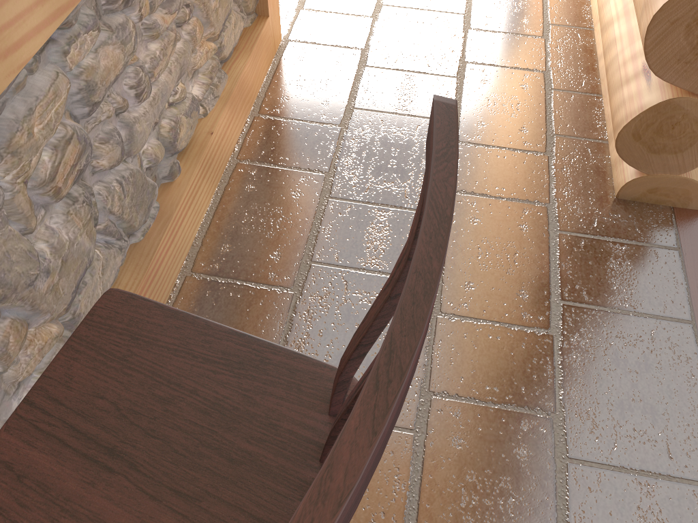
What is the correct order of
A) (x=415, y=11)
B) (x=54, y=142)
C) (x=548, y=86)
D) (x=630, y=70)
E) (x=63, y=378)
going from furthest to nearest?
(x=415, y=11)
(x=548, y=86)
(x=630, y=70)
(x=54, y=142)
(x=63, y=378)

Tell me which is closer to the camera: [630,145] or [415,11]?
[630,145]

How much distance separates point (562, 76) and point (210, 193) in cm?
163

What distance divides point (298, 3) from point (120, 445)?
2690 millimetres

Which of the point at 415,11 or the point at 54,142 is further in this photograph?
the point at 415,11

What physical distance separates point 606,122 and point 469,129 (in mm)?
572

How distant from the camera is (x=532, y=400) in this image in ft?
5.67

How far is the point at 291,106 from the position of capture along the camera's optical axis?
2.50 meters

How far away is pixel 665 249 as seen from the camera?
2.08 meters

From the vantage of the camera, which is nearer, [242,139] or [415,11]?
[242,139]

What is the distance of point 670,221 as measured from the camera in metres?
2.16

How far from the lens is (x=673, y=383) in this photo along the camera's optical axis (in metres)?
1.77

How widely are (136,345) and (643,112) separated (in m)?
1.75

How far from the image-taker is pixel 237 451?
756mm

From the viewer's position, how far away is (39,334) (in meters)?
1.36

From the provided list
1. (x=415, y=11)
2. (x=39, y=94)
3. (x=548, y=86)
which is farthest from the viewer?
(x=415, y=11)

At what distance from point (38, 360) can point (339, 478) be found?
129 cm

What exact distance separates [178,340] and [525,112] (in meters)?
2.06

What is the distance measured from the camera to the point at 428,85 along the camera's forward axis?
8.56 feet

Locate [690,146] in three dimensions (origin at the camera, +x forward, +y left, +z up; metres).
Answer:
(1.99, -1.13, 0.38)

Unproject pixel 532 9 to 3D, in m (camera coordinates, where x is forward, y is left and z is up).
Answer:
(3.00, -0.91, 1.25)

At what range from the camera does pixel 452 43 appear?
2.81 metres

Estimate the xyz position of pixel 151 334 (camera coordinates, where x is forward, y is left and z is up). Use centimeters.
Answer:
(86, 28, -10)
